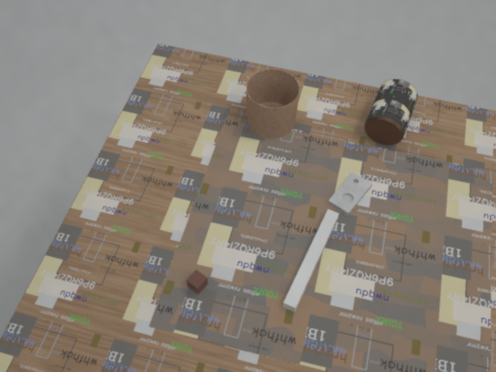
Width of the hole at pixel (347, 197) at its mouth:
2.1 cm
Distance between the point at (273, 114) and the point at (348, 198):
19.8 cm
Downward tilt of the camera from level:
56°
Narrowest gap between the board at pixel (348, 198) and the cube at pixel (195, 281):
25.3 cm
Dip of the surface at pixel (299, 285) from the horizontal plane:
0°
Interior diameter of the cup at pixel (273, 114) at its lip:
9.5 cm
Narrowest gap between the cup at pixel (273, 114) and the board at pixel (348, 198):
14.5 cm
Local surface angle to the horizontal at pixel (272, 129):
87°
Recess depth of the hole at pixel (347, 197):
0.6 cm
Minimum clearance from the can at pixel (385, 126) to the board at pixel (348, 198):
8.7 cm
